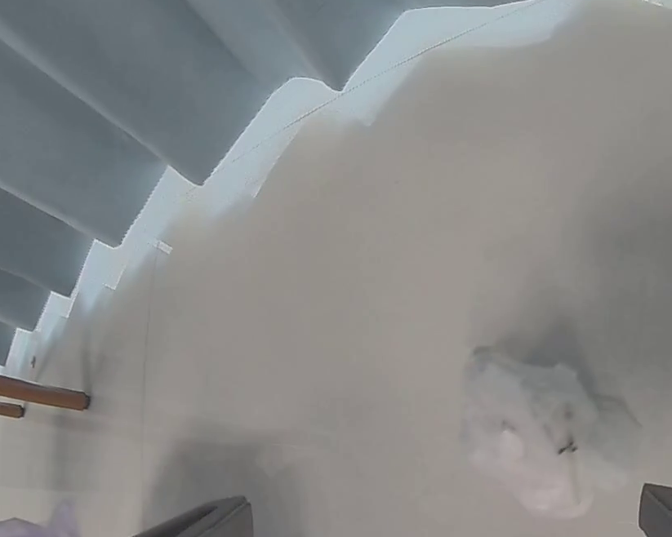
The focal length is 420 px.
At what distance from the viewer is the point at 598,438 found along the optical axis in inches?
7.17

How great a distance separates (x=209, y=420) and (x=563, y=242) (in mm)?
377

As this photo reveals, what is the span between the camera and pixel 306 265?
1.371ft

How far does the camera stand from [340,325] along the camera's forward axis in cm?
36.6

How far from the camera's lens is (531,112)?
1.075ft

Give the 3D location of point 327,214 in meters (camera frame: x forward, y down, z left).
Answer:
(0.428, -0.054, 0.010)

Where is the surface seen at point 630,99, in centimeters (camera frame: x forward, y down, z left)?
(27.6, -14.5, -23.0)

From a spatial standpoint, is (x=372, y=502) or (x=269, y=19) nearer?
(x=372, y=502)

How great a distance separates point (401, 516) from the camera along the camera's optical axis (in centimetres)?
27.1

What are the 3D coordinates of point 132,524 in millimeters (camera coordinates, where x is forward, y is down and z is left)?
(454, 295, 261)

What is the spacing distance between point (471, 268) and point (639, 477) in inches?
7.41

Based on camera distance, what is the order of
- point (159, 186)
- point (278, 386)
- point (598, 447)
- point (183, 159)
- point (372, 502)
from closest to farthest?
point (598, 447), point (372, 502), point (278, 386), point (183, 159), point (159, 186)

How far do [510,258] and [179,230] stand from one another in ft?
1.531

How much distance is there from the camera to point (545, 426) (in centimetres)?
17.1

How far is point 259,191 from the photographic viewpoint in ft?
1.686

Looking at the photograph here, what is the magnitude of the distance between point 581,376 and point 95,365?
669 millimetres

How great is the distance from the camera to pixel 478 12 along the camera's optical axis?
412 millimetres

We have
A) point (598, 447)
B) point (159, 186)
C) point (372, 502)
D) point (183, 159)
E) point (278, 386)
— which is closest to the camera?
point (598, 447)

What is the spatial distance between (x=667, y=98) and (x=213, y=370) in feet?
1.637

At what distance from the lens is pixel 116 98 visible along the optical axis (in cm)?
43.4

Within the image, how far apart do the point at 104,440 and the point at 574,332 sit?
0.602 m

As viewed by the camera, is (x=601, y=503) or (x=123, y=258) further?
(x=123, y=258)

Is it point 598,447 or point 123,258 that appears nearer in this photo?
point 598,447
